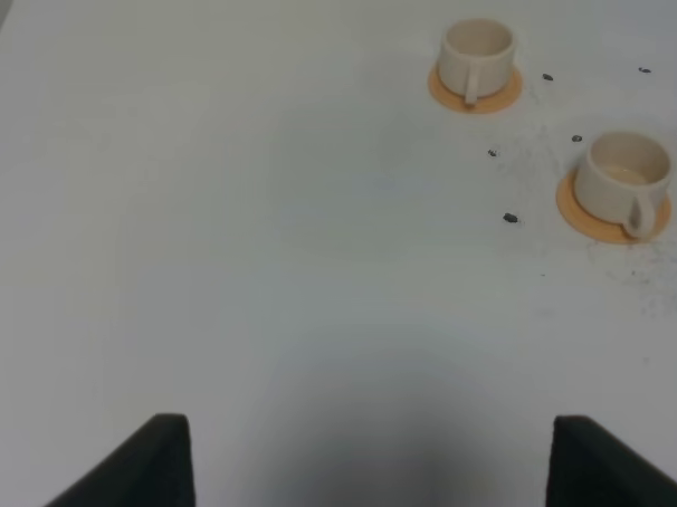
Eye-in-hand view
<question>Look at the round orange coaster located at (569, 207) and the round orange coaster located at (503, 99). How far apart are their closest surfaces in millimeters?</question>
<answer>About 82 mm</answer>
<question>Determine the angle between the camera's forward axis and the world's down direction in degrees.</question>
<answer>About 37°</answer>
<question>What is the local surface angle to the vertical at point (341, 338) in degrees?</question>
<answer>About 90°</answer>
